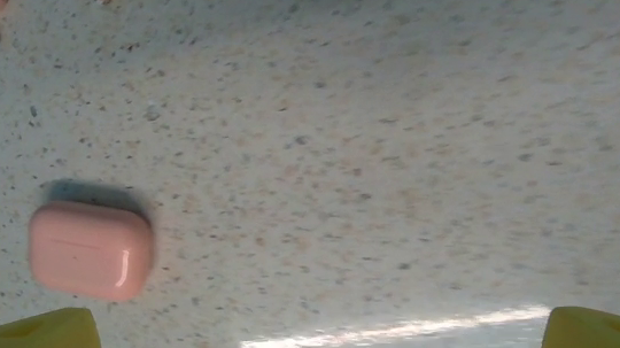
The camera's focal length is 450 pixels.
The physical width of the pink-orange charging case at (87, 250) comes out to 5.7 cm.
The estimated depth of the pink-orange charging case at (87, 250) from the camera is 20.6 cm.
